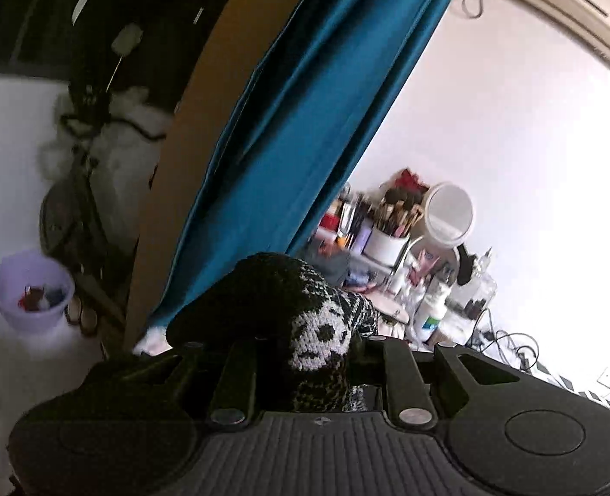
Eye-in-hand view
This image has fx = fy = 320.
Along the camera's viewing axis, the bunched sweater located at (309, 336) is 9 cm out.
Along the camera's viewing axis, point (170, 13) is 139 cm out.
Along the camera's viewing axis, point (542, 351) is 104 cm out.
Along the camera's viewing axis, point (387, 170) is 108 cm out.
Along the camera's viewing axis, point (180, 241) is 58 cm out.
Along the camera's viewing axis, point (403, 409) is 6 cm out.
